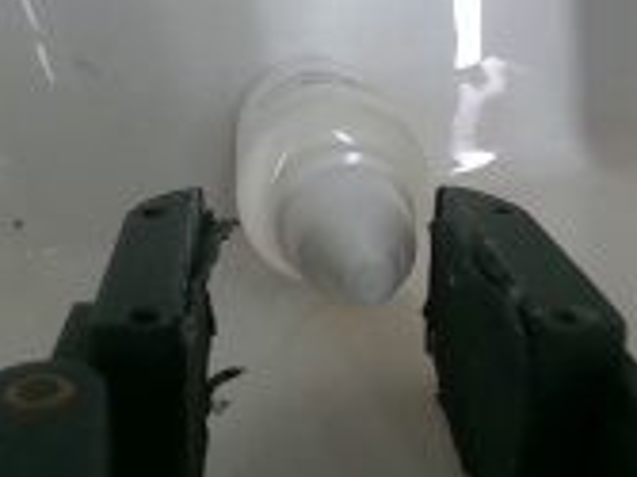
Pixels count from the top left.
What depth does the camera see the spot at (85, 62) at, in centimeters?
about 16.7 centimeters
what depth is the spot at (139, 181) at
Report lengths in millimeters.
about 176 millimeters
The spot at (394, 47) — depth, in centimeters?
about 17.2 centimeters
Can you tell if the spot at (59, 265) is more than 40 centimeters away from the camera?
no
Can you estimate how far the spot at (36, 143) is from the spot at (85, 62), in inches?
about 0.8 inches
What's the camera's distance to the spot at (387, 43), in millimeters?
about 171 millimeters
